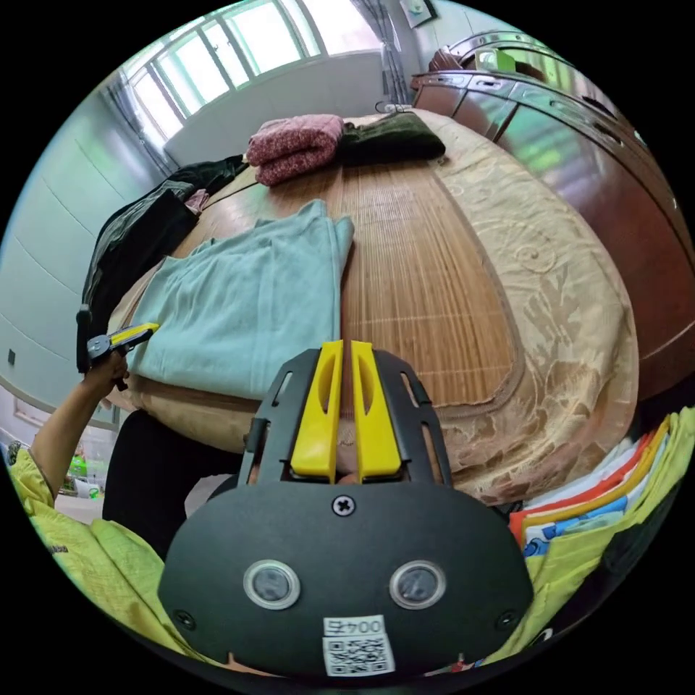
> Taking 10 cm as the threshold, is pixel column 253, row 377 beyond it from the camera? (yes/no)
yes
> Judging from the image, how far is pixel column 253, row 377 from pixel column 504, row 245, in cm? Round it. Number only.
47
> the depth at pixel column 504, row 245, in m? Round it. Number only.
0.26
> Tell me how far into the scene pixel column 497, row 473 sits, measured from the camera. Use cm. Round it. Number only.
20
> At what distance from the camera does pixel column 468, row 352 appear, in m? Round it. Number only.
0.24
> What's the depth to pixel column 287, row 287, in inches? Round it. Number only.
12
